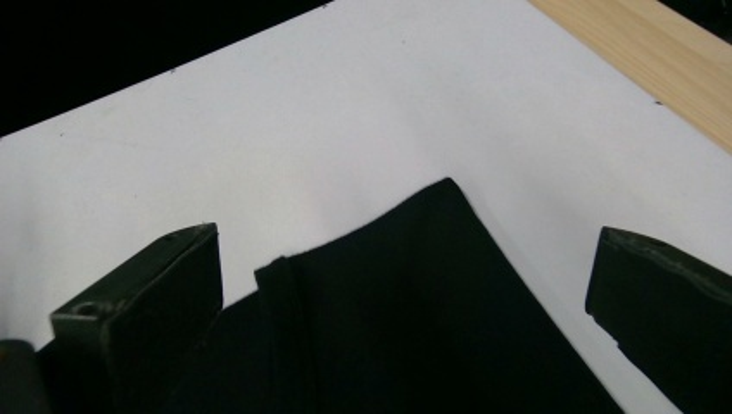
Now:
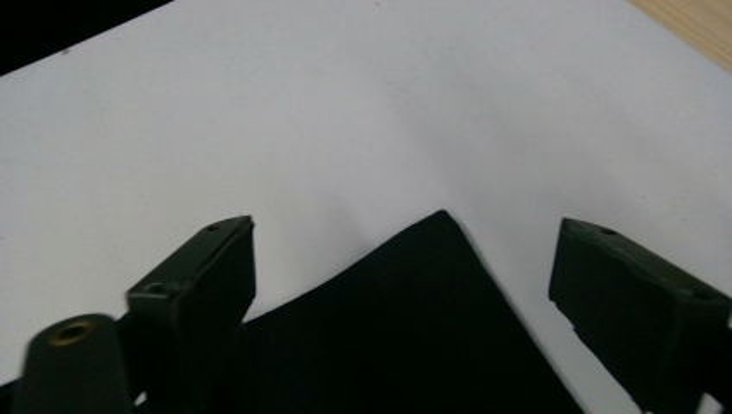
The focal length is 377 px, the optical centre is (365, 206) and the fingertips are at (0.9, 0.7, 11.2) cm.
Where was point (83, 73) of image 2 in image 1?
[187, 86]
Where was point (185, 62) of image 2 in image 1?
[262, 79]
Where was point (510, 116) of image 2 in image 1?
[497, 121]
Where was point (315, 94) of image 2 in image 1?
[357, 103]
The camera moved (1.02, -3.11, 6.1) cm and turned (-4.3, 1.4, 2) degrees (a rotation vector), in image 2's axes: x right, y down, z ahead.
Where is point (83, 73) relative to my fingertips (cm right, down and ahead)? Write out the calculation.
Same point in image 1: (187, 86)
Lens distortion: small
Corrected for the turn = (187, 86) rotated by (4.3, -1.4, -2) degrees = (166, 59)
Shift in x = 166 - 83 = 83 px
Pixels from centre = 166 - 365 = -199 px
Depth = (focal length * move right - pixels from centre * move ahead) / shift = (377 * 1.02 - (-199) * 6.1) / 83 = (384.54 - (-1213.9)) / 83 = 1598.44 / 83 = 19.3 cm
Right of the camera: about -14.6 cm
Down from the camera: about -6.9 cm
Offset = (right, down, depth) - fingertips = (-14.6, -6.9, 19.3) - (0.9, 0.7, 11.2) = (-15.5, -7.6, 8.1) cm
Would the fingertips close on that exact spot? no
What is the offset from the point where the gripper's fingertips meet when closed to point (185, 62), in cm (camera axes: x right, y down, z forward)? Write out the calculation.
Same point in image 1: (262, 79)
Lens distortion: small
Corrected for the turn = (262, 79) rotated by (4.3, -1.4, -2) degrees = (244, 50)
Shift in x = 244 - 185 = 59 px
Pixels from centre = 244 - 365 = -121 px
Depth = (focal length * move right - pixels from centre * move ahead) / shift = (377 * 1.02 - (-121) * 6.1) / 59 = (384.54 - (-738.1)) / 59 = 1122.64 / 59 = 19.0 cm
Right of the camera = (x - centre x) * depth / focal length = (185 - 365) * 19.0 / 377 = -9.1 cm
Down from the camera = (y - centre y) * depth / focal length = (62 - 206) * 19.0 / 377 = -7.3 cm
Offset = (right, down, depth) - fingertips = (-9.1, -7.3, 19.0) - (0.9, 0.7, 11.2) = (-10.0, -8.0, 7.8) cm
Would the fingertips close on that exact spot? no
